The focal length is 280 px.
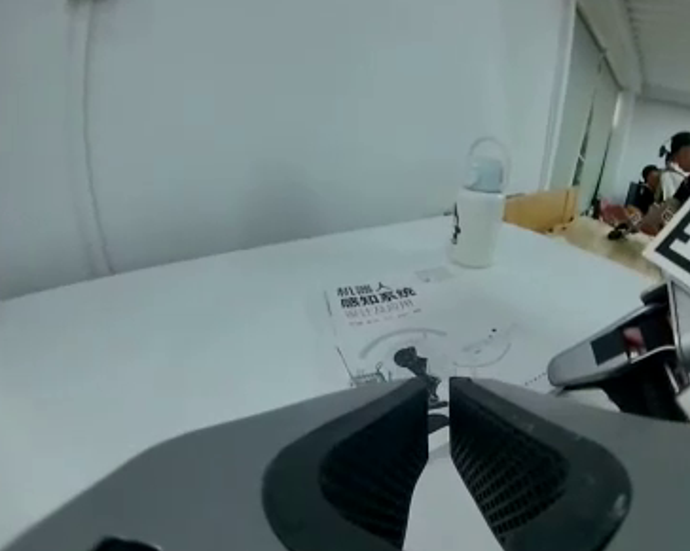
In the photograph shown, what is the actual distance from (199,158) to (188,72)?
0.16 m

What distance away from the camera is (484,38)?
2.428ft

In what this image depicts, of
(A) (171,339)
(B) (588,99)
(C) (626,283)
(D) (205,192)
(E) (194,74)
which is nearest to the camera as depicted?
(A) (171,339)

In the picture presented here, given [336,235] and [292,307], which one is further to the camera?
[336,235]

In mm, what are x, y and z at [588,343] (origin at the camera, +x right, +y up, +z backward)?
(177, -58, -163)

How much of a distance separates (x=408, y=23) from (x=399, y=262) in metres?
0.67

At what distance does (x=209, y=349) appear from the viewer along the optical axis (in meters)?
0.31

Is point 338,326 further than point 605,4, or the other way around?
point 605,4

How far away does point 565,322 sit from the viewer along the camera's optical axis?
0.30 m

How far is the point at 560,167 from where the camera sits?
213.1cm

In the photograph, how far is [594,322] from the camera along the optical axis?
0.29 meters

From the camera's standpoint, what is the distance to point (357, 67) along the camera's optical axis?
0.60m

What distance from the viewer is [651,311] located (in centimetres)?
12.9

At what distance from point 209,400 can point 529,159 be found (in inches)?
64.78

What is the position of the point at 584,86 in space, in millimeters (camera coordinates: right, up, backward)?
(2243, 1880, -1779)

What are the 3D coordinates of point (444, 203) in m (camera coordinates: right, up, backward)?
(0.358, 0.265, -0.983)

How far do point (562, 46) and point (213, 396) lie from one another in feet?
6.72

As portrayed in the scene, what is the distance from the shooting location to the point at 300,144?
0.63 meters

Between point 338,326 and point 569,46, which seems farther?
point 569,46

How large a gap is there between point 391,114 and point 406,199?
0.27 metres

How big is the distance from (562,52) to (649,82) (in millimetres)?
3747

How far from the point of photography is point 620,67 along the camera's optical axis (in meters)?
1.90

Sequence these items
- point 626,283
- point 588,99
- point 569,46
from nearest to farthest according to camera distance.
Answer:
point 626,283 → point 569,46 → point 588,99
